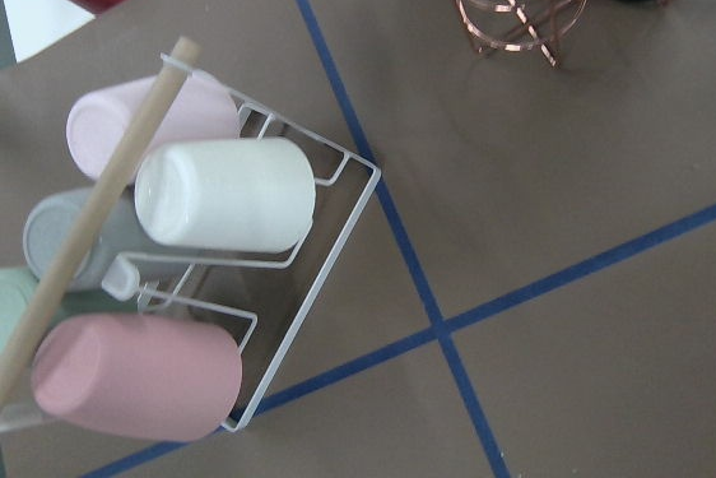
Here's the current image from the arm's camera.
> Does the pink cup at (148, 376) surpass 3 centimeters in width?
yes
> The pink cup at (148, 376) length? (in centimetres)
11.9 centimeters
